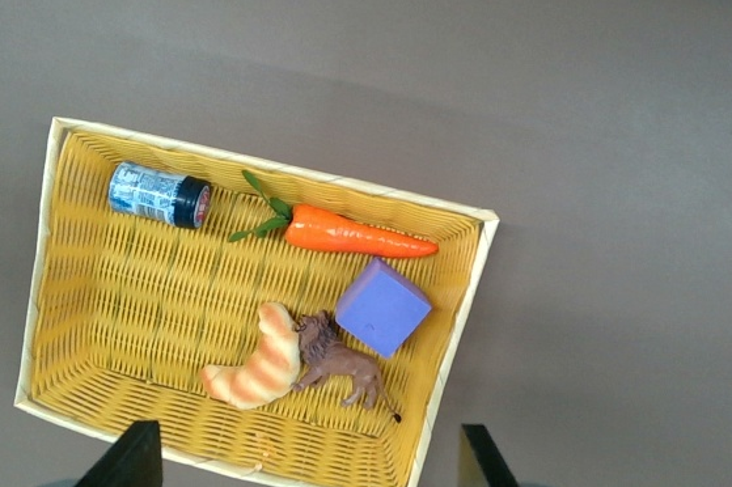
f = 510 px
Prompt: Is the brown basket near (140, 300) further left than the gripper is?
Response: yes

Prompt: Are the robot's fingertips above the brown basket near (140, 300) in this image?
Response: no

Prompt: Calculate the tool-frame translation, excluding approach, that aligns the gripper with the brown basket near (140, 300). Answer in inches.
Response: 7.8 to the left, 1.2 down

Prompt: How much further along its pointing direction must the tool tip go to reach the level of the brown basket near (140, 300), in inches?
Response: 13.7

